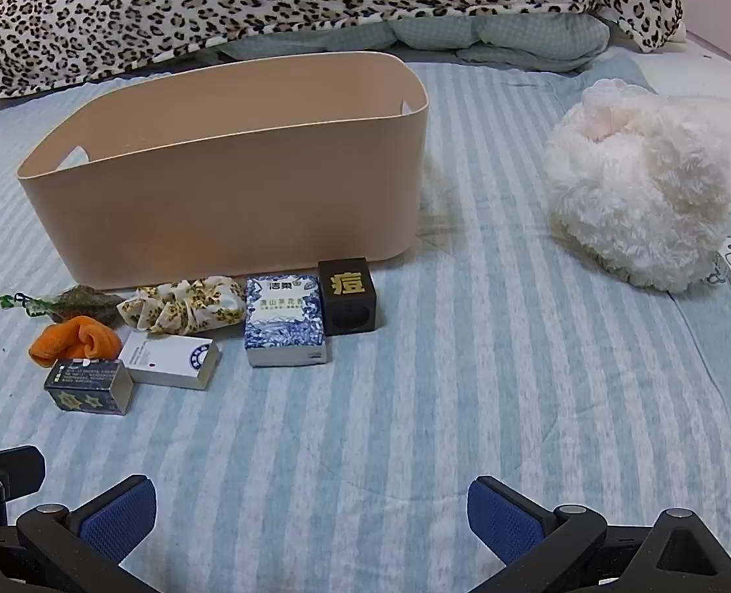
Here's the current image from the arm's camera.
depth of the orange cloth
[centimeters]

Its depth is about 27.1 centimeters.

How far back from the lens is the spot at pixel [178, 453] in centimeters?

Looks like 24.4 centimeters.

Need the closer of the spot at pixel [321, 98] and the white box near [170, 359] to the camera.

I'd say the white box near [170, 359].

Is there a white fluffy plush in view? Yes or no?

yes

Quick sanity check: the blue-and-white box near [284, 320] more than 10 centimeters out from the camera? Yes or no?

yes

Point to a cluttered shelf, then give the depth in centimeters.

I can't tell, because I don't see any cluttered shelf.

